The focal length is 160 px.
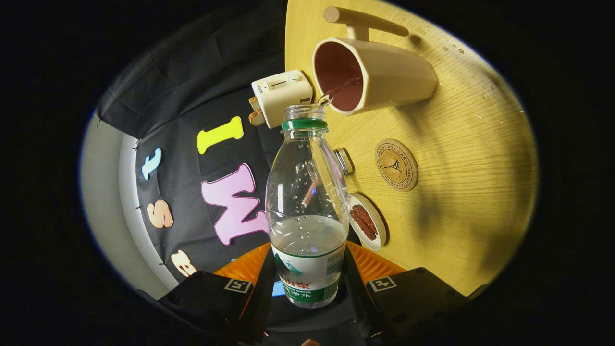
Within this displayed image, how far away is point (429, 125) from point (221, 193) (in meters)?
0.772

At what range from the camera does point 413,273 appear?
0.209 ft

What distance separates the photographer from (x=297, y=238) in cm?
9.2

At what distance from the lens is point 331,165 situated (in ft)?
0.323

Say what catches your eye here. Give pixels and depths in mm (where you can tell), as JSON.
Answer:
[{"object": "wooden table", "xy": [471, 192]}, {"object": "round cork coaster", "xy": [396, 164], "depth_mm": 229}, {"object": "cream toaster", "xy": [282, 96], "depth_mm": 350}, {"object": "cream cup", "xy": [370, 75], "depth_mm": 73}, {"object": "clear plastic bottle", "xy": [307, 212]}, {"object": "small white dish", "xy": [367, 221]}]

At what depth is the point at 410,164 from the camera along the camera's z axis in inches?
7.79

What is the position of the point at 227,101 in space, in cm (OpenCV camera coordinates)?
(-52.3, -56.0, 76.7)

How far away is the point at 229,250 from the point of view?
601mm

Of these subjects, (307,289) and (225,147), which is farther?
(225,147)

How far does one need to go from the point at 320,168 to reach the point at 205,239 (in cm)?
83.0

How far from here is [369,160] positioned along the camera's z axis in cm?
30.8

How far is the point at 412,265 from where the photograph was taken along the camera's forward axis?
269 millimetres

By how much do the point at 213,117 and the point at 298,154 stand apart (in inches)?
37.93

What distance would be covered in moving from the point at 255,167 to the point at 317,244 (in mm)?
640

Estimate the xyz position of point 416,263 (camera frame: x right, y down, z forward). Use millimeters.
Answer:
(240, 219, 249)

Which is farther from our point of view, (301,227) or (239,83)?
(239,83)

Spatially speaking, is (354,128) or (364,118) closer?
(364,118)

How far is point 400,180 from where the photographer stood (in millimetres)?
234
